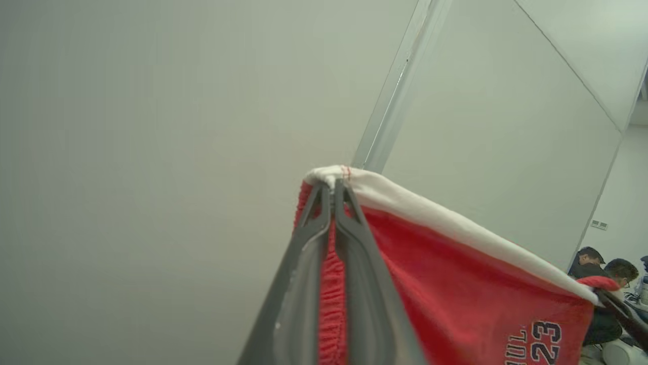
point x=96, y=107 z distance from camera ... 0.317 m
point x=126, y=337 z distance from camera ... 0.389 m
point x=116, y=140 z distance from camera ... 0.334 m
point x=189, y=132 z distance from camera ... 0.369 m
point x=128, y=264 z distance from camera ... 0.370 m
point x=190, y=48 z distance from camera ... 0.347 m
